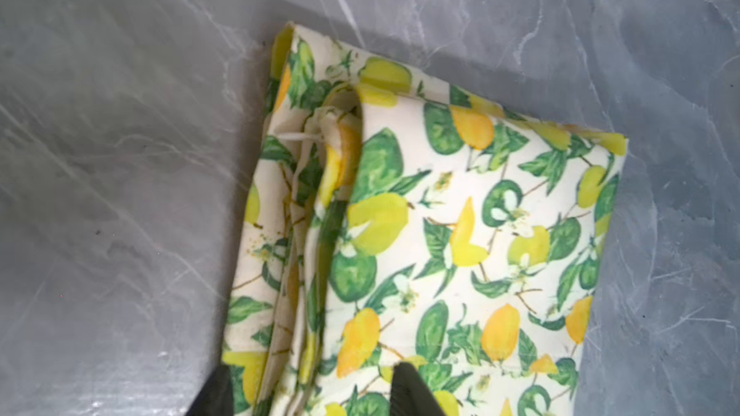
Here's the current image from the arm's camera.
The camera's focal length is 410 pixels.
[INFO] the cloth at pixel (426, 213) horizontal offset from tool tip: Right by 0.037 m.
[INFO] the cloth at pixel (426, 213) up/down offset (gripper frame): Up by 0.006 m.
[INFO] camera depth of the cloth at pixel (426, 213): 0.142 m.
